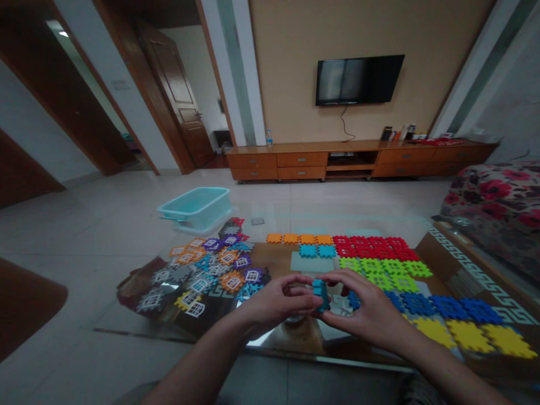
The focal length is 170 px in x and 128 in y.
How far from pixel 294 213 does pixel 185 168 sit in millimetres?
1881

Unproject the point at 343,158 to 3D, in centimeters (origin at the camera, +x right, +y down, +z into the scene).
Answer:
(83.6, -64.4, 190.8)

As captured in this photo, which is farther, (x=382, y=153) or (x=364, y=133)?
(x=364, y=133)

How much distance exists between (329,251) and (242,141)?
6.420 feet

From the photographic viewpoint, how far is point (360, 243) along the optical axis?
54.3 centimetres

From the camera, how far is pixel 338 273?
0.286m

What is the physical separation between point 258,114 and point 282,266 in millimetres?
1878

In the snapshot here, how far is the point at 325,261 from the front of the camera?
0.504m

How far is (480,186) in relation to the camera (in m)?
0.813

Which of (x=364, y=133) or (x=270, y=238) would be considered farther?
(x=364, y=133)

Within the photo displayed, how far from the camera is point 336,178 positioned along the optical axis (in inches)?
74.62

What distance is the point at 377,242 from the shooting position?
0.541m

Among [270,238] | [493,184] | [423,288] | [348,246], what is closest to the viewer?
[348,246]

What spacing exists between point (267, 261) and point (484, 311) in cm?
69.7

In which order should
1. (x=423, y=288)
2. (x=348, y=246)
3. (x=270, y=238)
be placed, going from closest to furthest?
1. (x=348, y=246)
2. (x=270, y=238)
3. (x=423, y=288)

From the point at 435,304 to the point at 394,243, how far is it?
0.213 meters

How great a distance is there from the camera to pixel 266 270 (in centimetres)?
83.5

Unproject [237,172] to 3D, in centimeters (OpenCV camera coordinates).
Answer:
(-35.5, -44.5, 197.5)

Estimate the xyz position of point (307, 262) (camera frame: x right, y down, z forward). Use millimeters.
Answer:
(111, 236, 512)

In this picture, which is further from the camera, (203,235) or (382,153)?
(382,153)

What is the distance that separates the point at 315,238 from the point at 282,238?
4.47 inches

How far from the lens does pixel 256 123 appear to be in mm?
1862

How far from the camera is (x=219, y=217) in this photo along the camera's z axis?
0.731 metres
